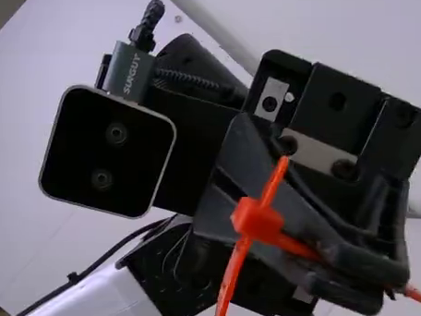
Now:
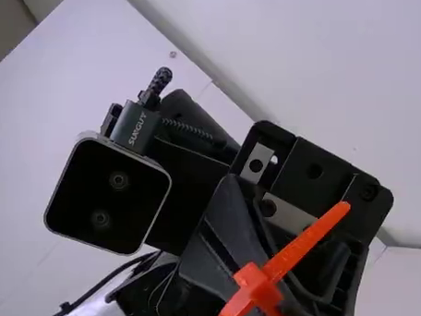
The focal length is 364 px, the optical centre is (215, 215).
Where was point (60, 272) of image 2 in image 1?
[69, 250]
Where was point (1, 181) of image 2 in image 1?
[4, 159]
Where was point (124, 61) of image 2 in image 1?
[126, 28]
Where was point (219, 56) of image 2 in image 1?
[226, 19]
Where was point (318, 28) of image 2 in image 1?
out of view
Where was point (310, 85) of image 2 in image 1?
[326, 44]
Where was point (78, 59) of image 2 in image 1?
[77, 27]
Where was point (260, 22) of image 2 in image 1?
out of view
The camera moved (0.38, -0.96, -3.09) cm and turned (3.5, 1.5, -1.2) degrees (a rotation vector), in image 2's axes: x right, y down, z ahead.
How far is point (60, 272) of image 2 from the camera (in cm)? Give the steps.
Match in image 1: (69, 250)
Lens distortion: small
With the camera's turn undone = (69, 250) rotated by (-3.5, -1.5, 1.2) degrees = (56, 270)
Shift in x = 56 − 60 = -4 px, too small to triangulate
Estimated depth ≈ 82.5 cm
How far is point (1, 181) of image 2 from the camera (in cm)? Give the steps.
Match in image 1: (4, 159)
Lens distortion: small
With the camera's turn undone = (4, 159) rotated by (-3.5, -1.5, 1.2) degrees = (-6, 176)
Shift in x = -6 − 1 = -7 px, too small to triangulate
Estimated depth ≈ 81.9 cm
